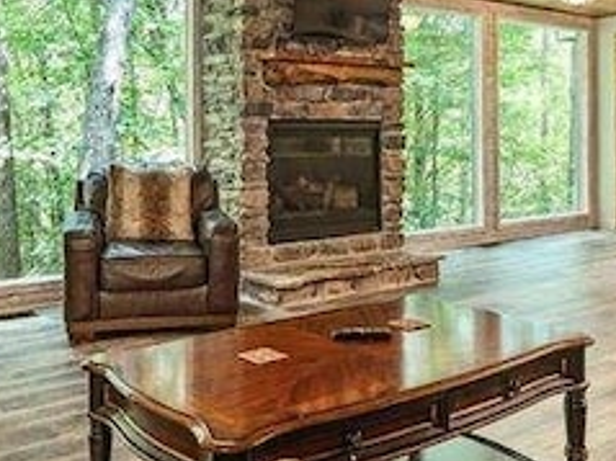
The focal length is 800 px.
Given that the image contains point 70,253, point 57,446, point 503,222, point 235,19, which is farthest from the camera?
point 503,222

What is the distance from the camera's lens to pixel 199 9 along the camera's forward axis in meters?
5.64

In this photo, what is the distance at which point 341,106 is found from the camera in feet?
19.6

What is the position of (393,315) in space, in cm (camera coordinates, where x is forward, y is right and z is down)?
(287, 30, 29)

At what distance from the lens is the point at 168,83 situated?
5.69 m

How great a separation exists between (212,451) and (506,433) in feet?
5.50

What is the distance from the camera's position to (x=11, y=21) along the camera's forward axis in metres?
4.98

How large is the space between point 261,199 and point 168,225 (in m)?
0.91

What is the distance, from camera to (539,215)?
859 centimetres

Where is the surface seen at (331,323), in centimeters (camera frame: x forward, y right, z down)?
(278, 8, 30)

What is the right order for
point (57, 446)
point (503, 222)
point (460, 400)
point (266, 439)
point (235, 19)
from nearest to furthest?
point (266, 439) < point (460, 400) < point (57, 446) < point (235, 19) < point (503, 222)

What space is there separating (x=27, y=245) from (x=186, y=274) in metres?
1.39

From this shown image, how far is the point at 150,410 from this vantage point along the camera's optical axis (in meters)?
2.03

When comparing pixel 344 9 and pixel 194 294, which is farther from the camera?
pixel 344 9

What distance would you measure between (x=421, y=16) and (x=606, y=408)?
4758mm

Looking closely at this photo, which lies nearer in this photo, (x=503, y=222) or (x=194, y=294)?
(x=194, y=294)

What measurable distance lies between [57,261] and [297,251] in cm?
165

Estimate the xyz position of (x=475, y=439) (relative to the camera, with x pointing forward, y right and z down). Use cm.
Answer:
(305, 61, 74)

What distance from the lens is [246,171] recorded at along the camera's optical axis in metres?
5.50

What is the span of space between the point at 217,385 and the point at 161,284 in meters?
2.43

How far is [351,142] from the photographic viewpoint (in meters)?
6.10

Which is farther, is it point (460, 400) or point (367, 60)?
point (367, 60)

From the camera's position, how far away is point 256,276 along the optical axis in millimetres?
5390
